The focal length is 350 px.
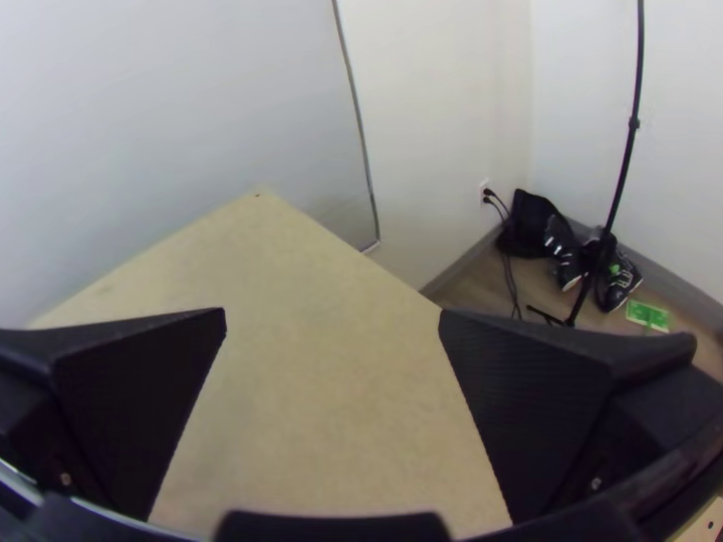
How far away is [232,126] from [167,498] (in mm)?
596

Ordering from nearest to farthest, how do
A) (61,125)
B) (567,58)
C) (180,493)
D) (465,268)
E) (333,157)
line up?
(180,493) → (61,125) → (333,157) → (567,58) → (465,268)

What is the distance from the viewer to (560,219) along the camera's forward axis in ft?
4.711

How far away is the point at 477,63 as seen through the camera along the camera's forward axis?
2.966ft

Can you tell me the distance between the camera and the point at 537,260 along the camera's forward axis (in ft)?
4.910

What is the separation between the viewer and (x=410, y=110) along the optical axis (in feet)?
2.723

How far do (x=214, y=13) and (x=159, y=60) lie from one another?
5.07 inches

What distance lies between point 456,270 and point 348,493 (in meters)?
1.292

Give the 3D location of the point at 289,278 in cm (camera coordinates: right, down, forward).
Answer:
(-7.9, 0.9, 37.7)

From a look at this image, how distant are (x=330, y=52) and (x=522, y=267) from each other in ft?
4.175

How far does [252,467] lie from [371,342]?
0.149m

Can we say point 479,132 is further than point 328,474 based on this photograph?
Yes

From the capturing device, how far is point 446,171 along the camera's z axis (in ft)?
3.449

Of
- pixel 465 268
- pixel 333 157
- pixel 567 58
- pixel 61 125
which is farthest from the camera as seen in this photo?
pixel 465 268

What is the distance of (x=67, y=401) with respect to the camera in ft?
0.127

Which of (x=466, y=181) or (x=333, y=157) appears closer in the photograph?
(x=333, y=157)

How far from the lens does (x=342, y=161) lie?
779mm

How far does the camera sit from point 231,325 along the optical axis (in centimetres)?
33.7

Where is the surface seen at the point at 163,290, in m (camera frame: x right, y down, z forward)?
(-0.252, 0.031, 0.391)

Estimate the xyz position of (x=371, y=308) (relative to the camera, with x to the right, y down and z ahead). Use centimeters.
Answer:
(0.9, 3.6, 33.2)

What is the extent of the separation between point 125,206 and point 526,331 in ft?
2.126

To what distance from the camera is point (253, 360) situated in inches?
11.98

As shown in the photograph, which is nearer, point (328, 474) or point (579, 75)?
point (328, 474)
